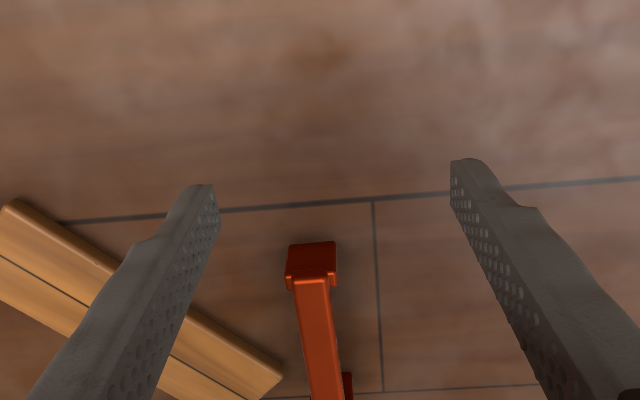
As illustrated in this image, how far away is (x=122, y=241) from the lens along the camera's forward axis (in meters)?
0.26

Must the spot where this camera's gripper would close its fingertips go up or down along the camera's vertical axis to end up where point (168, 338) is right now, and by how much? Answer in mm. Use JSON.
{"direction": "down", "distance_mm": 35}

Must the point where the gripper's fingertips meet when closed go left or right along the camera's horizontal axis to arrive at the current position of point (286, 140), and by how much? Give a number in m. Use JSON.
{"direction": "left", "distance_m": 0.021}

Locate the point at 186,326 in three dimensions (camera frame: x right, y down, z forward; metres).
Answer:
(-0.076, 0.072, 0.274)

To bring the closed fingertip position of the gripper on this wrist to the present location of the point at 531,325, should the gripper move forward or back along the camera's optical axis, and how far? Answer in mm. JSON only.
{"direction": "back", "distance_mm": 70}

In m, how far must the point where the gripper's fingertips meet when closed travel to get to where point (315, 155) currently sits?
0.07

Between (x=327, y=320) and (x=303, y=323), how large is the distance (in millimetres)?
12

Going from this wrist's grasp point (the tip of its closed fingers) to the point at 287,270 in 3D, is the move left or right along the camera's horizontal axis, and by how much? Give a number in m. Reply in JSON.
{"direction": "left", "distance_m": 0.020}

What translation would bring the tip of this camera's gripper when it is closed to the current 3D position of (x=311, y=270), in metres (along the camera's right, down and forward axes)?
(-0.008, 0.036, 0.064)

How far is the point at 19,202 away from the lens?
24.9 cm

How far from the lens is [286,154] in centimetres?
23.8

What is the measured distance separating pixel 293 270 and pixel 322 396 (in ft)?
0.25

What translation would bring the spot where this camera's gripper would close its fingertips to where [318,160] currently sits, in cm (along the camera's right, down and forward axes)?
(-0.5, -1.7, 7.1)

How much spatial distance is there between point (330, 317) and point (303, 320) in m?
0.01

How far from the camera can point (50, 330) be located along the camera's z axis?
293mm

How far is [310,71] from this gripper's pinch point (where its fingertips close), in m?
0.08

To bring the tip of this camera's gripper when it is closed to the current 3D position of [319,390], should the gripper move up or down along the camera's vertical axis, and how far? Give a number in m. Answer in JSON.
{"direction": "down", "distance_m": 0.104}

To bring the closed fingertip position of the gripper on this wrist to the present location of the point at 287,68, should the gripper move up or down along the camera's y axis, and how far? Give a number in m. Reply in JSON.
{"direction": "up", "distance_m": 0.058}

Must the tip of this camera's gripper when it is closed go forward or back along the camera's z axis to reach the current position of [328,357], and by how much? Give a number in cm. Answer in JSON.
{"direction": "forward", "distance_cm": 8.0}

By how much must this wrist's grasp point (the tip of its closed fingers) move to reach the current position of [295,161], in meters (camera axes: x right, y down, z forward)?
(-0.016, -0.017, 0.072)
